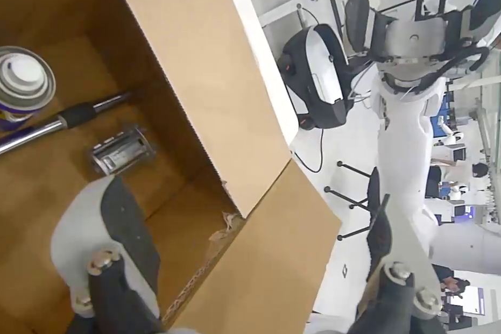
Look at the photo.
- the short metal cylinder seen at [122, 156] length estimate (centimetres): 6.0
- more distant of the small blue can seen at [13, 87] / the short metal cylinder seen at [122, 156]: short metal cylinder
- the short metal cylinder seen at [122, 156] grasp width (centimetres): 3.6
